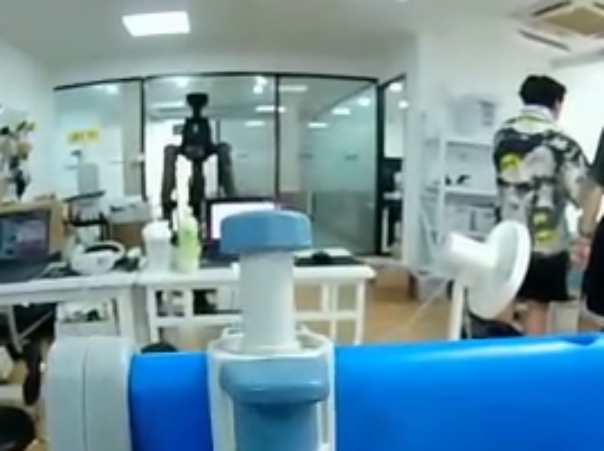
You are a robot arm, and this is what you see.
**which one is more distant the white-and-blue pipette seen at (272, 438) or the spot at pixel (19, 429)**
The spot at pixel (19, 429).

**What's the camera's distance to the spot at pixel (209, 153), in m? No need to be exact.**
2.93 m.

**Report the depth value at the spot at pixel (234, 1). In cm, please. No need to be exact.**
388 cm.

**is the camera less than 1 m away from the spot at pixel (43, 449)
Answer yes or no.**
No.

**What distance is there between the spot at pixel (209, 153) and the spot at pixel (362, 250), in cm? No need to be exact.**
347 cm.

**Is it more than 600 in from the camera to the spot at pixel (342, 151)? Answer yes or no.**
No.

